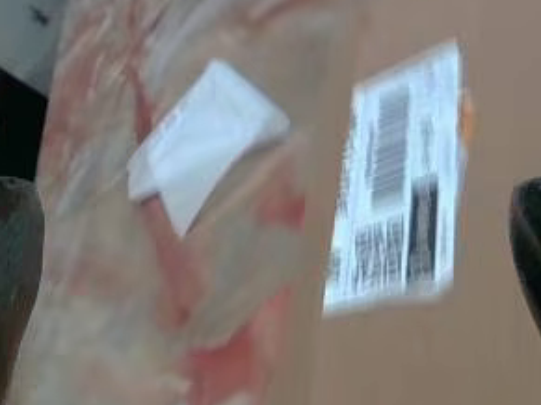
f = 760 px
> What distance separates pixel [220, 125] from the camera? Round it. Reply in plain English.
Seen from the camera, pixel [220, 125] lies at a depth of 16 inches.
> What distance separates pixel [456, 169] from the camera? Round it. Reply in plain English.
Judging by eye, pixel [456, 169] is 10 inches from the camera.
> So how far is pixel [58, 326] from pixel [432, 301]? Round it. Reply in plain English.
As the crow flies, pixel [58, 326] to pixel [432, 301] is 11 inches.
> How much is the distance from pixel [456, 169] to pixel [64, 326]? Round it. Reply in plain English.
The actual distance between pixel [456, 169] and pixel [64, 326] is close to 11 inches.
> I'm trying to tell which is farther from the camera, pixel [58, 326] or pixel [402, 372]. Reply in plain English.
Between pixel [58, 326] and pixel [402, 372], the object deeper in the scene is pixel [58, 326].
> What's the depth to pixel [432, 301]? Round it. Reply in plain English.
The depth of pixel [432, 301] is 10 inches.
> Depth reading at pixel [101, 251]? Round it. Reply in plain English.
Pixel [101, 251] has a depth from the camera of 18 inches.
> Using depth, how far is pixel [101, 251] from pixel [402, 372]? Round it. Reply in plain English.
The vector from pixel [101, 251] to pixel [402, 372] has a length of 10 inches.
